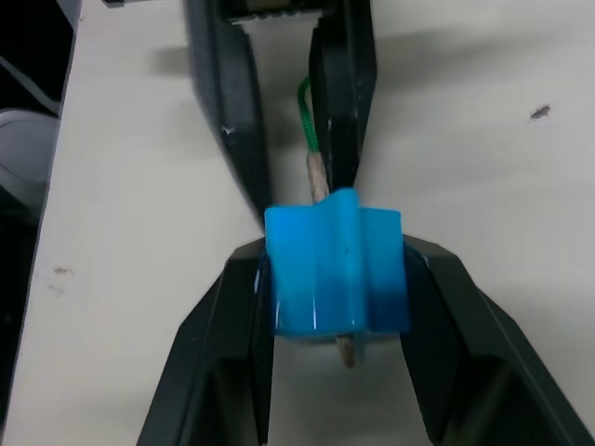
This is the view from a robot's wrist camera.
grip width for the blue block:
0.030 m
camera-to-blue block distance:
0.077 m
